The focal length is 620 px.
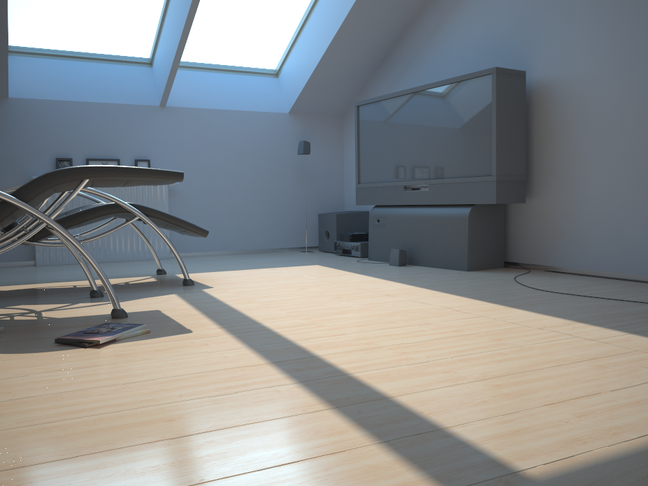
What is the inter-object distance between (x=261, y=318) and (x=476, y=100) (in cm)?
257

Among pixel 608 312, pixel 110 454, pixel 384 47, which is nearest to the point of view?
pixel 110 454

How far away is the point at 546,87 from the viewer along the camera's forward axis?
4434 mm

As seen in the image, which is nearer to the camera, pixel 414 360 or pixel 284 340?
pixel 414 360

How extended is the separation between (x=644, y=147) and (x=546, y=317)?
171 centimetres

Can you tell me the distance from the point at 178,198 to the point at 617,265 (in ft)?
13.3

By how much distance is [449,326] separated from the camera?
2568 millimetres

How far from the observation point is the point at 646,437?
4.44 feet

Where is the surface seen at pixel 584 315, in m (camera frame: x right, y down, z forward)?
(1.16, 0.32, 2.77)

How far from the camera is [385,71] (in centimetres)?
624

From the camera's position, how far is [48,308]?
3.19m

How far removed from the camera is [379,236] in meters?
5.44

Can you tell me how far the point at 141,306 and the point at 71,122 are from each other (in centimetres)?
320

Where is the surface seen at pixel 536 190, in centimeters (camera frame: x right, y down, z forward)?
(156, -39, 457)

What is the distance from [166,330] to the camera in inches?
102

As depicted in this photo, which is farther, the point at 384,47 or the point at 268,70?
the point at 268,70

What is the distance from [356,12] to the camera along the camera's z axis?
217 inches

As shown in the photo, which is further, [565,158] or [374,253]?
[374,253]

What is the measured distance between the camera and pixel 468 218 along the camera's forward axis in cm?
455

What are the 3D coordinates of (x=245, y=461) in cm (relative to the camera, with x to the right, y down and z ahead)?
(-16, 44, 126)

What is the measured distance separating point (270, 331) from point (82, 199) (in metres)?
3.80

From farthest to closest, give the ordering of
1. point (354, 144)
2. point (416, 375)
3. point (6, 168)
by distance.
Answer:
1. point (354, 144)
2. point (6, 168)
3. point (416, 375)

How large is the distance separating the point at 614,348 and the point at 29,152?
16.8 ft
